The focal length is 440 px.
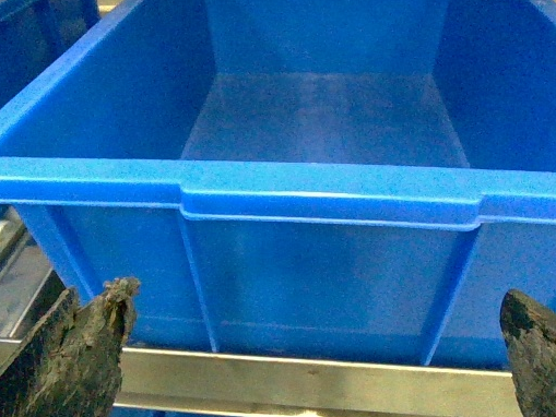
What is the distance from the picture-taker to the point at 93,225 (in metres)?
0.209

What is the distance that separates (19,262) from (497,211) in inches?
14.96

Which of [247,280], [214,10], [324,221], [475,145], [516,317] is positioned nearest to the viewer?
[516,317]

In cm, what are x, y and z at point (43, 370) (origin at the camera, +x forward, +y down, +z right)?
(7.3, 2.7, -3.9)

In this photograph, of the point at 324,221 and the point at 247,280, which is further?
the point at 247,280

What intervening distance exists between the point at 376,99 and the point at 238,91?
0.186m

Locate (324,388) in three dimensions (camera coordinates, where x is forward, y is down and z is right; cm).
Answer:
(27.7, 11.4, 3.0)

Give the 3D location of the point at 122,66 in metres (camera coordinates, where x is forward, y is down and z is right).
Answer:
(0.332, -0.110, -0.119)

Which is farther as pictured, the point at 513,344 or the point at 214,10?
the point at 214,10

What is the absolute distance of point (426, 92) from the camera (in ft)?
1.873

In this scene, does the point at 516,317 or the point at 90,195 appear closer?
the point at 516,317

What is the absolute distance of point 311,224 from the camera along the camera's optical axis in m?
0.192

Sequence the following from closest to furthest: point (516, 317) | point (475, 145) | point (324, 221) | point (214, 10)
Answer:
point (516, 317)
point (324, 221)
point (475, 145)
point (214, 10)

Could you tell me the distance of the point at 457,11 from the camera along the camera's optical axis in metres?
0.508

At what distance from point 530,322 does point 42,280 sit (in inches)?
14.49

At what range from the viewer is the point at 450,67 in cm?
52.2

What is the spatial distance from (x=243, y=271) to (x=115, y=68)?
195mm

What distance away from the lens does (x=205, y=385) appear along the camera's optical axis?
11.23 inches

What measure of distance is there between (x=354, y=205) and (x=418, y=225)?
2.7 centimetres

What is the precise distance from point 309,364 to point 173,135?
298mm

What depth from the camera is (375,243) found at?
0.198 meters

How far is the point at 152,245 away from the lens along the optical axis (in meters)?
0.215

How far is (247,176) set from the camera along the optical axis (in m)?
0.174
